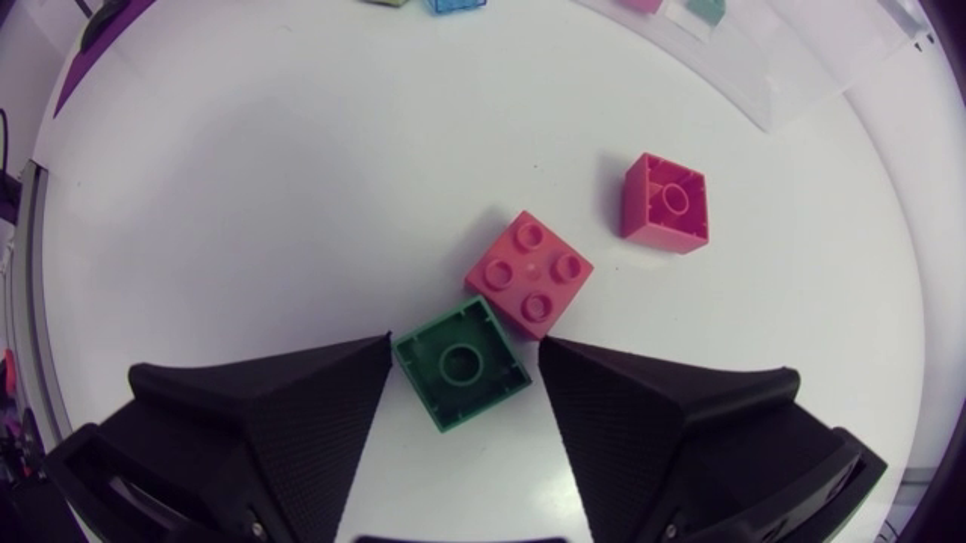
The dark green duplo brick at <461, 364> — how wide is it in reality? approx. 3 centimetres
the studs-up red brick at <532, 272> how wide approx. 3 centimetres
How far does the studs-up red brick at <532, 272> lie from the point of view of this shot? approx. 11 centimetres
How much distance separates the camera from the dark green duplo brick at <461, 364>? approx. 10 centimetres
